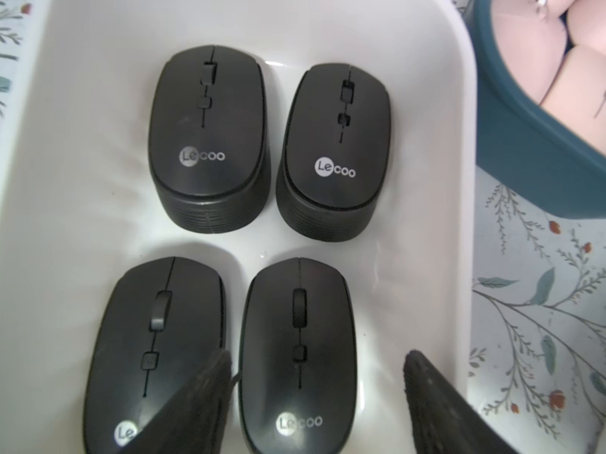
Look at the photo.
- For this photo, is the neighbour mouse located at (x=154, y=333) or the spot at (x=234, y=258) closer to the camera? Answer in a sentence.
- Between the neighbour mouse located at (x=154, y=333) and the spot at (x=234, y=258), the one more in the foreground is the neighbour mouse located at (x=154, y=333).
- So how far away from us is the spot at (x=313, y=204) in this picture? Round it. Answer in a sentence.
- Relative to the camera, the spot at (x=313, y=204) sits at a depth of 13 cm.
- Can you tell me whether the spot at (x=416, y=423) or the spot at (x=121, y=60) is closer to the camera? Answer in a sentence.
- Depth-wise, of the spot at (x=416, y=423) and the spot at (x=121, y=60), the nearer is the spot at (x=416, y=423).
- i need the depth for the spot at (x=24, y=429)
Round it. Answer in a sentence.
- In camera coordinates, the spot at (x=24, y=429) has a depth of 10 cm.
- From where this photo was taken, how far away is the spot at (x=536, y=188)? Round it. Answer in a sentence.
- In camera coordinates, the spot at (x=536, y=188) has a depth of 15 cm.
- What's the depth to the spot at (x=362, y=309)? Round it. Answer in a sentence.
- Seen from the camera, the spot at (x=362, y=309) lies at a depth of 16 cm.
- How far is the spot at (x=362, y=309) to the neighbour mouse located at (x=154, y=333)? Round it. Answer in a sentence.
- The spot at (x=362, y=309) and the neighbour mouse located at (x=154, y=333) sit about 11 cm from each other.
